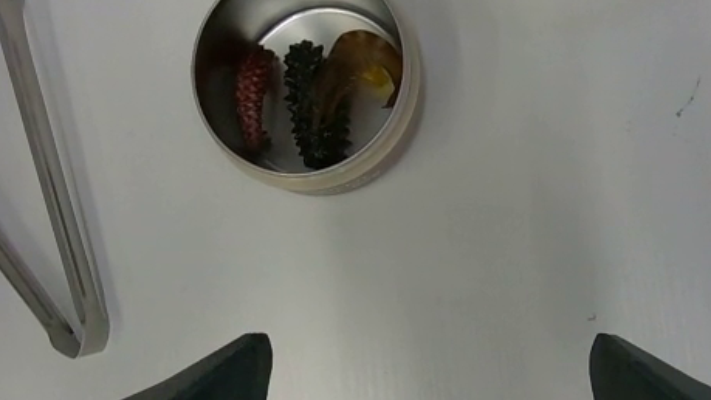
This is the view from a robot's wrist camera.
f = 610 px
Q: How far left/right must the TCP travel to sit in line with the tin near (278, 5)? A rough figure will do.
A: 3 inches to the left
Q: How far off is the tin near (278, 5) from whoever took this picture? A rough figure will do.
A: 13 inches
